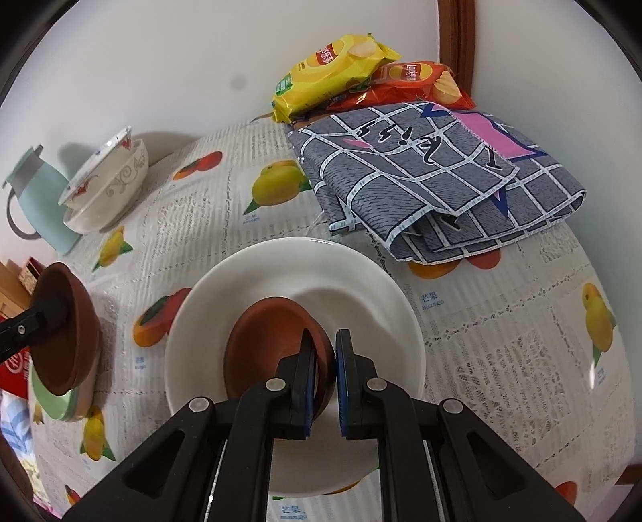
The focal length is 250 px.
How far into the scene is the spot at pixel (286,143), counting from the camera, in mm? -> 288
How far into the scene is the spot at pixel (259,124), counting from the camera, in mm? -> 339
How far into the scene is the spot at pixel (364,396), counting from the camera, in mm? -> 76
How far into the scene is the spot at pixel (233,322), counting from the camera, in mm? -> 131
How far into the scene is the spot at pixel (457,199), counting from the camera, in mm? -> 155
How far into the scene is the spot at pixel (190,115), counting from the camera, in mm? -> 332
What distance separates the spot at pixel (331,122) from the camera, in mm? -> 216
